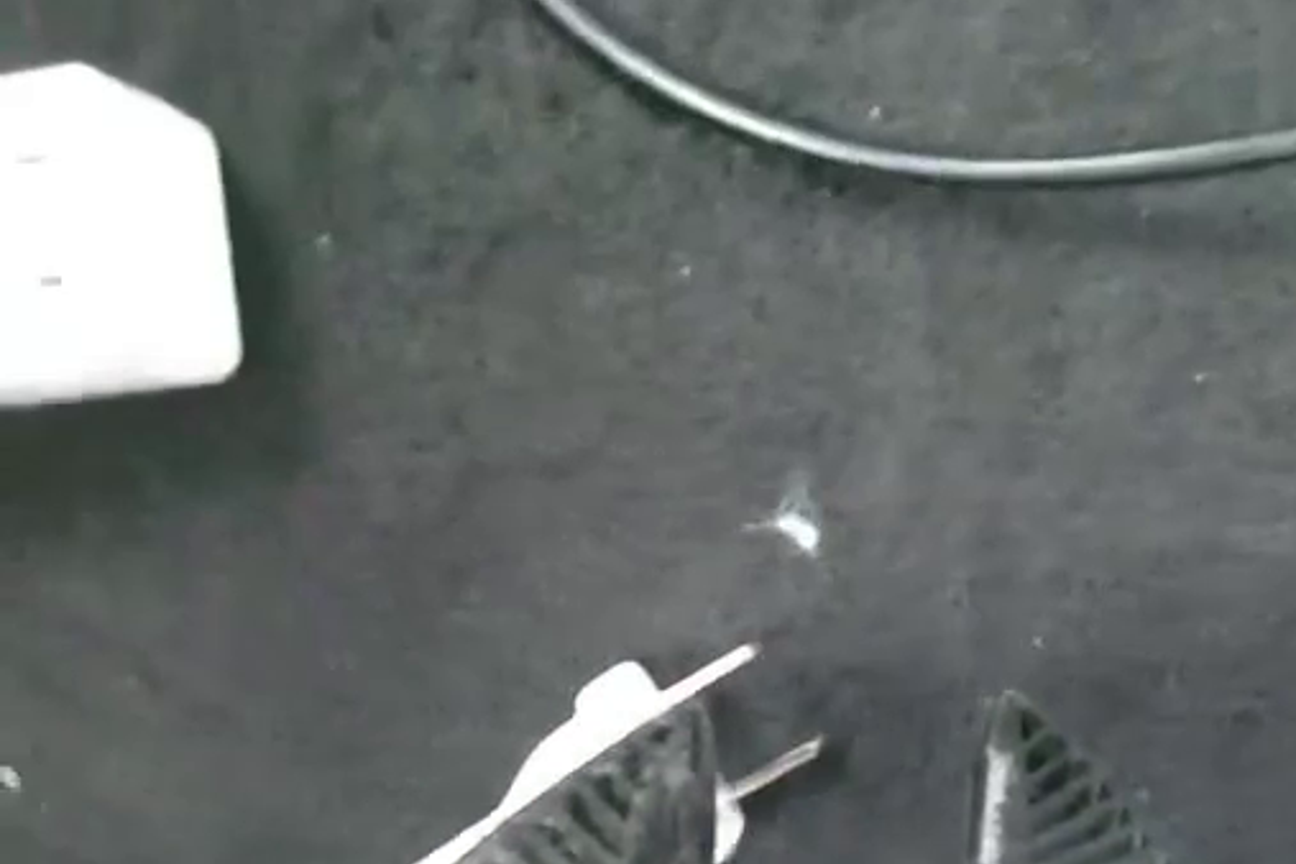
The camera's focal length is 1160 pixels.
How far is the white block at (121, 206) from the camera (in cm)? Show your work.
Physical size ≈ 3.3 cm
Endpoints: (121, 83), (121, 392)
Size in the image = 392 - 83 = 309 px
Distance = focal length · physical size / size in the image = 1160 · 3.3 / 309 = 12.4 cm
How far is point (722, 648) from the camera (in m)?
0.132
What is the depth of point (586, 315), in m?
0.130
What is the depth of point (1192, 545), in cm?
12.5
